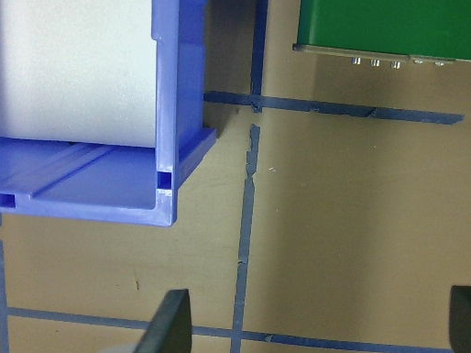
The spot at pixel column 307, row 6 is 0.069 meters above the work surface.
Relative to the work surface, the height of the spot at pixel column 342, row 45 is 0.072 meters.
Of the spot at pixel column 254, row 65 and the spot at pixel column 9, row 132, the spot at pixel column 254, row 65 is lower.
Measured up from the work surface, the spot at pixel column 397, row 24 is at 0.070 meters.
